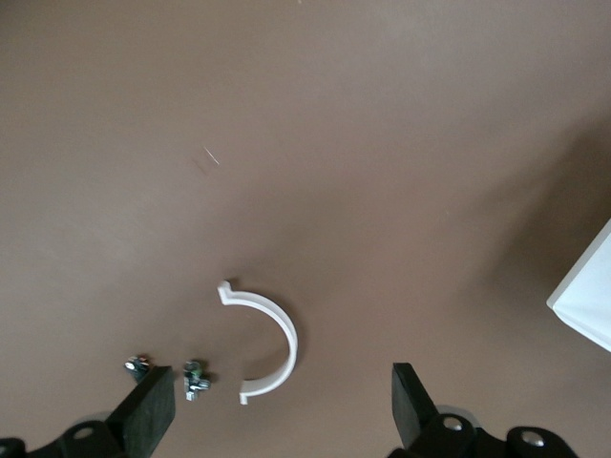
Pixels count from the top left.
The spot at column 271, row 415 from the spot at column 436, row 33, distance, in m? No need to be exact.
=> 0.58m
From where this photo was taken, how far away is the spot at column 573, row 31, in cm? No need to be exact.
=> 40cm
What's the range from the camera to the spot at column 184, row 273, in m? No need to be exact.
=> 0.52m
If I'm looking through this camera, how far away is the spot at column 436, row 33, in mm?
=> 409mm
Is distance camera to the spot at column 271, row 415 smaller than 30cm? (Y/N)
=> N
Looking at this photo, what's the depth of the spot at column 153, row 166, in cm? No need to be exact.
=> 47cm
